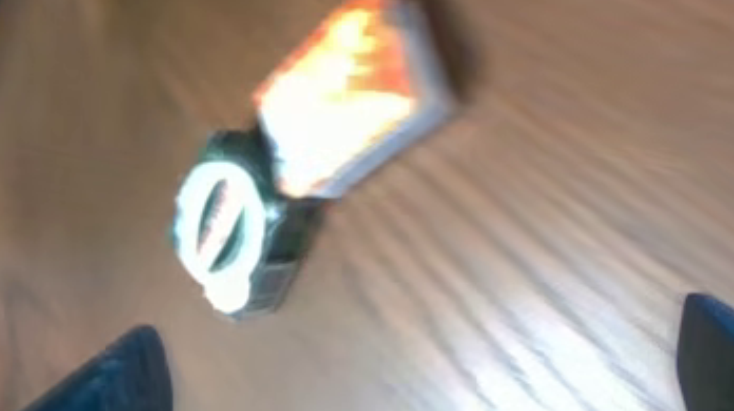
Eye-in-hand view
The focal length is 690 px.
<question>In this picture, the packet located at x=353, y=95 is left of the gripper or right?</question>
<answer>Left, no doubt.</answer>
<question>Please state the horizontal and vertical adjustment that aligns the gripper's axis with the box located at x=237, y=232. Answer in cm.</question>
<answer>Shift 7 centimeters to the left and 10 centimeters down.</answer>
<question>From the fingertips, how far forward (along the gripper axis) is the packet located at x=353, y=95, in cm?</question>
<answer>About 16 centimeters along the axis.</answer>
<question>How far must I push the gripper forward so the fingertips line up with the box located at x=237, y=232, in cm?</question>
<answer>Around 18 centimeters forward.</answer>
